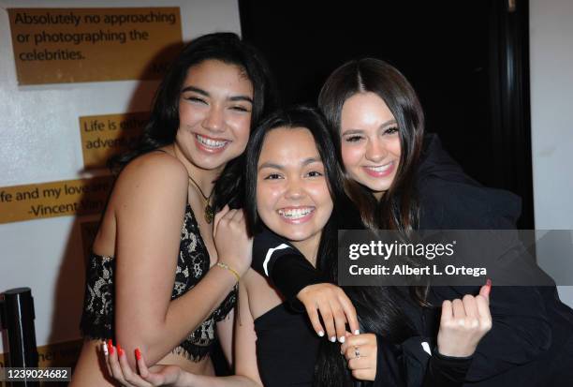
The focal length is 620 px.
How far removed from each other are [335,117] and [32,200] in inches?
58.2

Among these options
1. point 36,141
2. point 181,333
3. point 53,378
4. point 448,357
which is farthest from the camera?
point 36,141

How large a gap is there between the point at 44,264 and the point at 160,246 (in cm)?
131

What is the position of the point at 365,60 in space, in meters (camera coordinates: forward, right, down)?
(1.68, 0.22, -0.36)

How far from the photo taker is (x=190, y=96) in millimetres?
1696

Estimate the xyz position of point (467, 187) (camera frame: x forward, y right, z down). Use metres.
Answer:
(1.39, 0.41, -0.01)

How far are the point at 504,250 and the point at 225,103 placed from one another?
82 centimetres

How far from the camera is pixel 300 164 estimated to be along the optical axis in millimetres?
1591

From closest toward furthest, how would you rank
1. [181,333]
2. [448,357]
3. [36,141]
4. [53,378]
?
[448,357] → [181,333] → [53,378] → [36,141]

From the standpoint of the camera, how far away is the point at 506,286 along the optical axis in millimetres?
1365

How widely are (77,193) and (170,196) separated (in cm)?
127

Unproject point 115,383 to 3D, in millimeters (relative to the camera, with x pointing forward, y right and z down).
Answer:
(1648, -458, 509)

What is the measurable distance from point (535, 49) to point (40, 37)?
219cm

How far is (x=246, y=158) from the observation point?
1.68 metres

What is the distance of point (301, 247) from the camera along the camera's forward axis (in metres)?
1.71

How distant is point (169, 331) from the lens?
4.90 feet

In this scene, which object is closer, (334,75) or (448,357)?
(448,357)

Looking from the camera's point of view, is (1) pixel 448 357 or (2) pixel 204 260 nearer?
(1) pixel 448 357

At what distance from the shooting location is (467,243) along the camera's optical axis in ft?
4.54

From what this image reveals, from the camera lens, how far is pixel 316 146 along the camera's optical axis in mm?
1612

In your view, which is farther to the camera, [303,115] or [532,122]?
[532,122]

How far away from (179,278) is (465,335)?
0.74 m

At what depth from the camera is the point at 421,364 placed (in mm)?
1353
